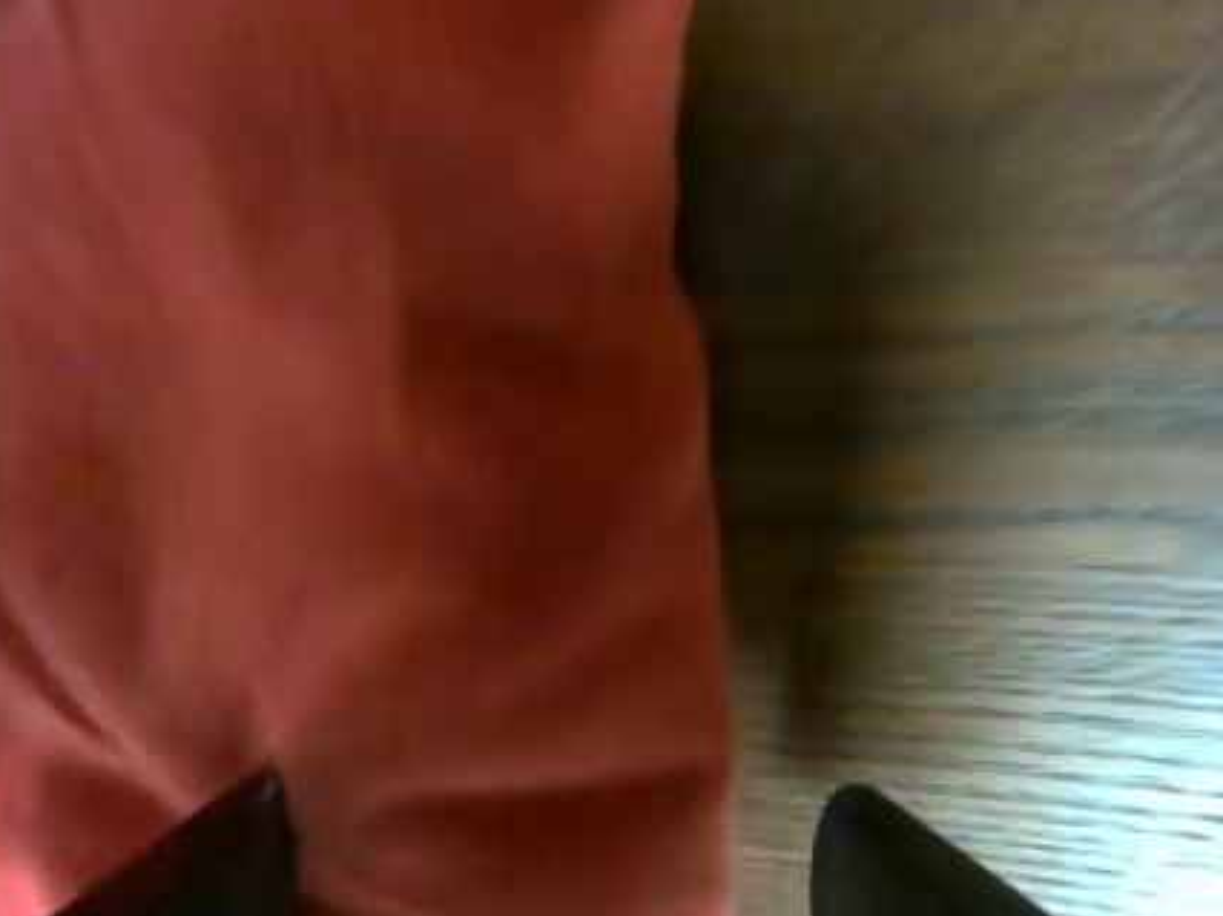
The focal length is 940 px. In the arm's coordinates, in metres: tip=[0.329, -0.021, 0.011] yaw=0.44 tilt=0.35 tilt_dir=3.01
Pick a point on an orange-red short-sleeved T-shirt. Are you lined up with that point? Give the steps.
Orange-red short-sleeved T-shirt: pixel (213, 409)
Where the gripper would land: (568, 794)
Error right in the image ≈ -0.044 m
Error up in the image ≈ 0.040 m
Image right, in the arm's axes = (cos(yaw), sin(yaw)) = (cos(0.44), sin(0.44)) = (0.905, 0.426)
Image up, in the arm's axes = (-sin(yaw), cos(yaw)) = (-0.426, 0.905)
Move = error right · image right + error up · image up = -0.044 · (0.905, 0.426) + 0.040 · (-0.426, 0.905) = (-0.057, 0.017) m
Target = tip + move = (0.329, -0.021) + (-0.057, 0.017) = (0.272, -0.004) m
Distance to move = √((-0.057)² + 0.017²) = 0.059 m
Lined up (within 0.02 m)? 0.059 ≥ 0.02, so no
